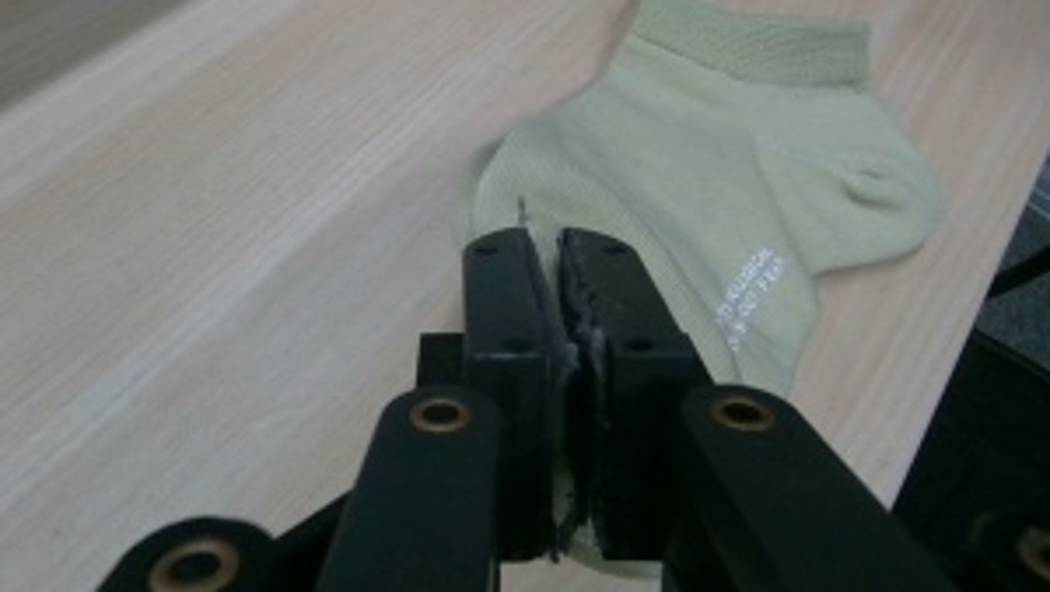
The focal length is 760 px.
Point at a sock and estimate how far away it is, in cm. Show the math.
Position in the image: (726, 155)
Opposite edges: (584, 90), (888, 257)
Span in pixels = sqrt((888 - 584)^2 + (257 - 90)^2) = 347 px
Physical span: about 9.2 cm
Depth = focal length * physical span / span in pixels = 760 * 9.2 / 347 = 20.1 cm
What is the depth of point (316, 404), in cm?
15.7
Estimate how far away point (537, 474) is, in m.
0.078
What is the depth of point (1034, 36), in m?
0.265
